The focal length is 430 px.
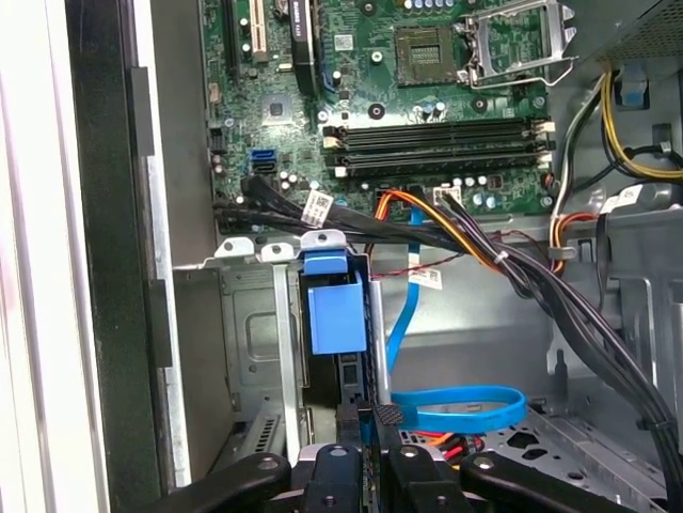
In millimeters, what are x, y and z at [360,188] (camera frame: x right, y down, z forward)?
(15, -51, 300)

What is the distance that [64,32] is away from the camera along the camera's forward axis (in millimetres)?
145

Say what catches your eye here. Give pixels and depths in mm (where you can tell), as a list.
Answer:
- blue ribbon cable [459,408]
- cage [257,322]: 319 mm

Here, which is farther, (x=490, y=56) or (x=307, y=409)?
(x=490, y=56)

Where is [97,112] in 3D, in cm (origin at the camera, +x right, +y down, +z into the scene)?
(-8.4, -5.1, 14.5)

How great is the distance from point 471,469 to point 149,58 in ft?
0.557

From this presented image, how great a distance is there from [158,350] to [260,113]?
0.205 m

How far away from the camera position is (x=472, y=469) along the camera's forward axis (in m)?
0.106

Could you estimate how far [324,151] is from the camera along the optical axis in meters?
0.302

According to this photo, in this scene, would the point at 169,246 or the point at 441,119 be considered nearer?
the point at 169,246

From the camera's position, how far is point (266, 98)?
0.996ft

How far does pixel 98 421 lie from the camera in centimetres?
14.8

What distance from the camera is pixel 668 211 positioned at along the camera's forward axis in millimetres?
200

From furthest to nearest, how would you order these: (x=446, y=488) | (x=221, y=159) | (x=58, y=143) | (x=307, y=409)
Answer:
(x=221, y=159)
(x=307, y=409)
(x=58, y=143)
(x=446, y=488)

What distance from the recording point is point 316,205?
0.767ft

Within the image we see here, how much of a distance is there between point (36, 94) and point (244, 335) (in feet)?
0.690

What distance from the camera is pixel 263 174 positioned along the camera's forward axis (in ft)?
0.986

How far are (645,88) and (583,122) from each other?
6.9 cm
